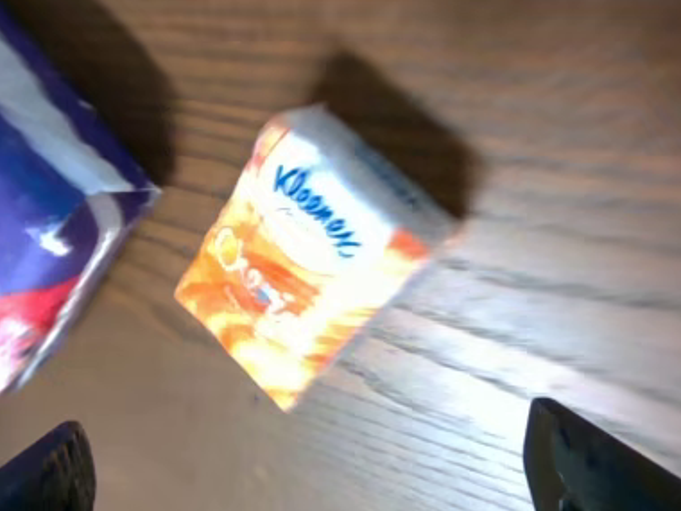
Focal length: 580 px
Give the depth of the orange packet relative to the camera. Use m. -> 0.143 m
Lining up with the orange packet — what's the left/right and up/down move for the gripper in m? -> 0.008 m right and 0.015 m up
